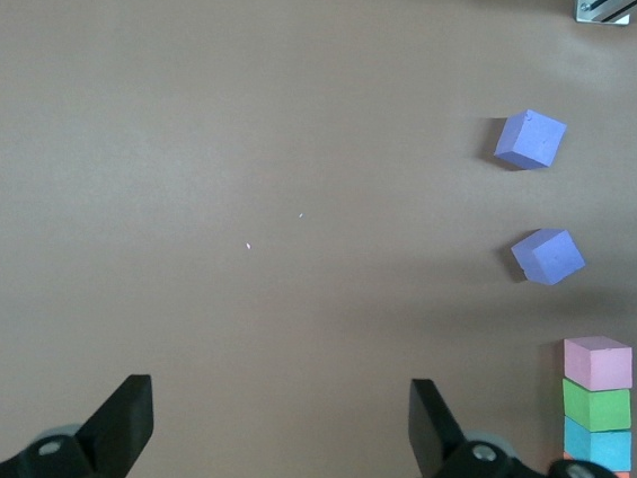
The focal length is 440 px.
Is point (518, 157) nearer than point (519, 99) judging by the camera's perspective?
Yes

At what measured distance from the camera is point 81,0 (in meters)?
0.614

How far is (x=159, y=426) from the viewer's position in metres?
0.655

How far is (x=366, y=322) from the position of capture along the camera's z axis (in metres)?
0.667

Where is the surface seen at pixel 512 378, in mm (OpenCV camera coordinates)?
(303, 218, 687)

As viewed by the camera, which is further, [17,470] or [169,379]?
[169,379]

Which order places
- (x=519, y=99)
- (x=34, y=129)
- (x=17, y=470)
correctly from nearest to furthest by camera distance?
1. (x=17, y=470)
2. (x=34, y=129)
3. (x=519, y=99)

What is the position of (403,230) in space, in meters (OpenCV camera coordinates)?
(0.127, -0.013, 0.663)

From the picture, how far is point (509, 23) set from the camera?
658 mm

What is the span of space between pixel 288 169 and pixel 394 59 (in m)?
0.228

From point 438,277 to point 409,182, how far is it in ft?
0.499

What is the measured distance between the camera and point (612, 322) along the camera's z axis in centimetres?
69.4

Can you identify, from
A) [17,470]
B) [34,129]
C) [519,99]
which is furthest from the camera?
[519,99]

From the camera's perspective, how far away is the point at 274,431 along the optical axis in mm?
667

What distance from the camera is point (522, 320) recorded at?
0.683 m

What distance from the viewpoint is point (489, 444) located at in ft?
0.358

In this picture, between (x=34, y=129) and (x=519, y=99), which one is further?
(x=519, y=99)

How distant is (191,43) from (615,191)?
26.84 inches

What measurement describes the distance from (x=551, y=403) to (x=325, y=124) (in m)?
0.561

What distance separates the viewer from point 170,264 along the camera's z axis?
643 mm

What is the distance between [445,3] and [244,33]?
30.4 centimetres

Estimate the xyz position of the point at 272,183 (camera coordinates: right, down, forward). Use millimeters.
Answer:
(-69, -82, 646)

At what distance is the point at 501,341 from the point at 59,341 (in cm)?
67.0
